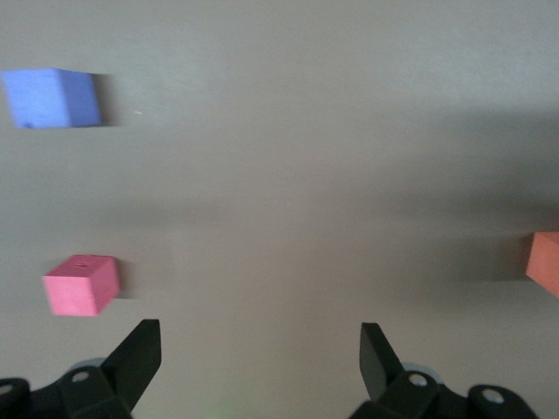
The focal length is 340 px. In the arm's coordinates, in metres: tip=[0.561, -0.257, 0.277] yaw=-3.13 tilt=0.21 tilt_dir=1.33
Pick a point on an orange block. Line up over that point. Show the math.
Orange block: pixel (542, 270)
Spot straight below the gripper: (285, 198)
Error right in the image ≈ 0.320 m
Error up in the image ≈ -0.086 m
Image right, in the arm's axes = (cos(yaw), sin(yaw)) = (cos(-3.13), sin(-3.13)) = (-1.000, -0.012)
Image up, in the arm's axes = (-sin(yaw), cos(yaw)) = (0.012, -1.000)
Move = error right × image right + error up × image up = 0.320 × (-1.000, -0.012) + (-0.086) × (0.012, -1.000) = (-0.321, 0.082) m
Goal = tip + move = (0.561, -0.257) + (-0.321, 0.082) = (0.240, -0.175) m
Length of the move = √((-0.321)² + 0.082²) = 0.331 m
Lined up before the move (within 0.02 m)? 0.331 ≥ 0.02, so no
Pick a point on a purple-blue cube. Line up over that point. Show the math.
Purple-blue cube: pixel (47, 98)
Spot straight below the gripper: (285, 198)
Error right in the image ≈ -0.248 m
Error up in the image ≈ 0.125 m
Image right, in the arm's axes = (cos(yaw), sin(yaw)) = (cos(-3.13), sin(-3.13)) = (-1.000, -0.012)
Image up, in the arm's axes = (-sin(yaw), cos(yaw)) = (0.012, -1.000)
Move = error right × image right + error up × image up = -0.248 × (-1.000, -0.012) + 0.125 × (0.012, -1.000) = (0.249, -0.122) m
Goal = tip + move = (0.561, -0.257) + (0.249, -0.122) = (0.810, -0.379) m
Length of the move = √(0.249² + (-0.122)²) = 0.277 m
Lined up before the move (within 0.02 m)? 0.277 ≥ 0.02, so no
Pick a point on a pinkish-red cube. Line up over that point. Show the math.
Pinkish-red cube: pixel (80, 287)
Spot straight below the gripper: (285, 198)
Error right in the image ≈ -0.261 m
Error up in the image ≈ -0.104 m
Image right, in the arm's axes = (cos(yaw), sin(yaw)) = (cos(-3.13), sin(-3.13)) = (-1.000, -0.012)
Image up, in the arm's axes = (-sin(yaw), cos(yaw)) = (0.012, -1.000)
Move = error right × image right + error up × image up = -0.261 × (-1.000, -0.012) + (-0.104) × (0.012, -1.000) = (0.260, 0.107) m
Goal = tip + move = (0.561, -0.257) + (0.260, 0.107) = (0.821, -0.150) m
Length of the move = √(0.260² + 0.107²) = 0.281 m
Lined up before the move (within 0.02 m)? 0.281 ≥ 0.02, so no
